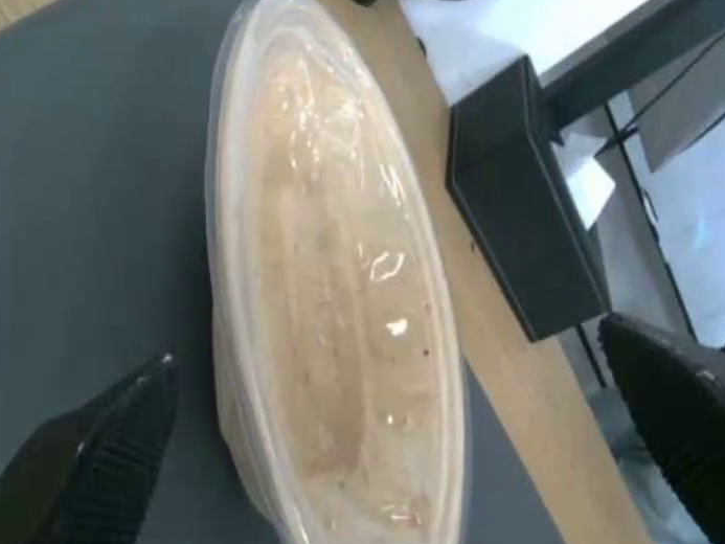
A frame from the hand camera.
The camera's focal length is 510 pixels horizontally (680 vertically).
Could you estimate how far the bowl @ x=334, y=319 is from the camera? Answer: approx. 24.1 centimeters
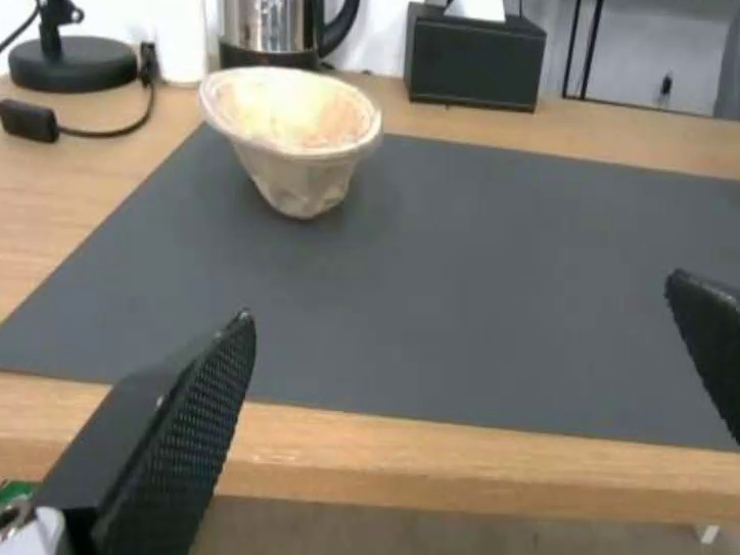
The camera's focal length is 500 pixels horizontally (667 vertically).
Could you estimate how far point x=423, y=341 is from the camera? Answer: approx. 32.4 centimeters
